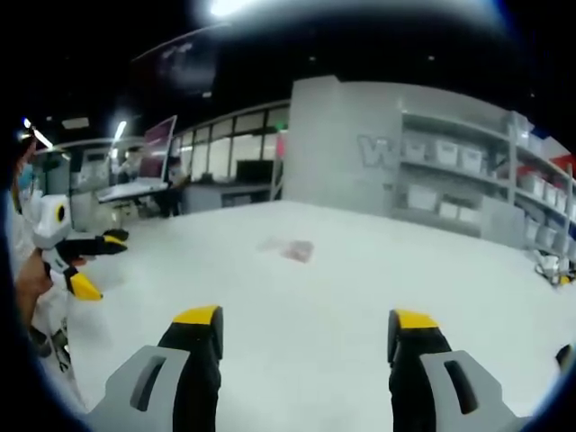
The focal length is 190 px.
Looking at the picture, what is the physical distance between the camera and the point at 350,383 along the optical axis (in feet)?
0.439

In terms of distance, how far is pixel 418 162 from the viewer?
1.895 m

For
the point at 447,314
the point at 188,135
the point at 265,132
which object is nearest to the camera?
the point at 447,314

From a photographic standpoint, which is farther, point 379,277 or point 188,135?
point 188,135

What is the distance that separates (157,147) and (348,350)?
84.0cm

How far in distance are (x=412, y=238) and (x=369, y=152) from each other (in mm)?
2015

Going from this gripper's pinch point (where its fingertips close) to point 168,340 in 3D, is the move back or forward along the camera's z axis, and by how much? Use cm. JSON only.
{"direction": "back", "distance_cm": 6.7}

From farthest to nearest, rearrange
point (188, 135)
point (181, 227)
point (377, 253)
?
point (188, 135) → point (181, 227) → point (377, 253)

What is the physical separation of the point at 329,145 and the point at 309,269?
257.1 cm

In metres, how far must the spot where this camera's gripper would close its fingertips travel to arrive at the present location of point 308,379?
0.099

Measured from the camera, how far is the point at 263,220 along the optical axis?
0.742 m

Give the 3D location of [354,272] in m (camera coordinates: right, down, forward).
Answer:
(0.113, 0.102, 0.377)

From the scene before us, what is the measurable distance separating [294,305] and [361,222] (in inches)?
25.90

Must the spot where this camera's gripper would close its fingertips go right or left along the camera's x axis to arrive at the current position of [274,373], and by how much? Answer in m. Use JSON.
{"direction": "left", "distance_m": 0.036}

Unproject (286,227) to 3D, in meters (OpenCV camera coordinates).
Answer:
(-0.045, 0.014, 0.664)

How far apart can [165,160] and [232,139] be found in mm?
4106

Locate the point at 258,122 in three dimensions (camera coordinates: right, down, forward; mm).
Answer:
(-890, -2181, 3672)

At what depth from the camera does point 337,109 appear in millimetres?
2444

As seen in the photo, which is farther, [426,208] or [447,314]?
[426,208]

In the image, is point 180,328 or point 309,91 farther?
point 309,91

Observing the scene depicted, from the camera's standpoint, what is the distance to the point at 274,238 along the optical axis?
21.28 inches

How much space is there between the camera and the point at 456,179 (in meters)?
1.688

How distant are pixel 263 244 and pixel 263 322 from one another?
0.938ft

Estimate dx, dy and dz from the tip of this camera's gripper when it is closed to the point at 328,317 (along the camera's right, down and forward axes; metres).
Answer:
(0.028, 0.076, 0.113)

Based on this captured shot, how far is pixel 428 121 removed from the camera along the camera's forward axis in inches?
67.83

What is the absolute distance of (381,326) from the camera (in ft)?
0.719

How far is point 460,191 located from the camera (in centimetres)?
168.2
